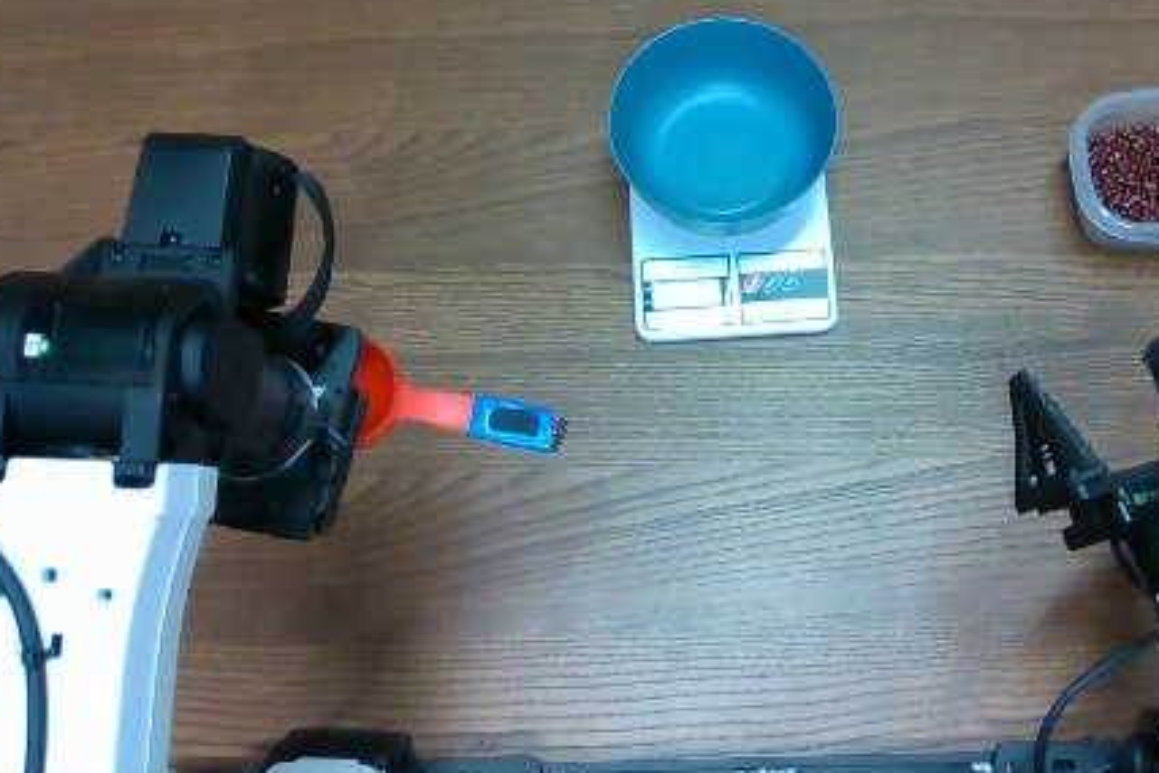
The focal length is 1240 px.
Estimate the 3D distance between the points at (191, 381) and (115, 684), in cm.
9.7
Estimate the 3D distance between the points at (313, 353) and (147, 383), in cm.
18.8
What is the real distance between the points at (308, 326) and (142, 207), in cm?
12.8
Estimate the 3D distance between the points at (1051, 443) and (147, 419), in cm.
47.7
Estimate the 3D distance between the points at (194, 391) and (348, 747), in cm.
35.0
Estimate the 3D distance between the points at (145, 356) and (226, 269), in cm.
7.4
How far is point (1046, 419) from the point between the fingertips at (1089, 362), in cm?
6.7
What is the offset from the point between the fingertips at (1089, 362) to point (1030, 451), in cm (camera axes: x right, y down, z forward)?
-4.2, 5.1, -2.1
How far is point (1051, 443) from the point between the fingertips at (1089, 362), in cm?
8.0
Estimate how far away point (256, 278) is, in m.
0.494
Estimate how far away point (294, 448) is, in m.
0.544
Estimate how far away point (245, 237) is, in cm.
49.2
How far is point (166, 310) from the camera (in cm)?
40.3
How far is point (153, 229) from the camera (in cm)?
47.0
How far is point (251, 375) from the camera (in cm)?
45.1
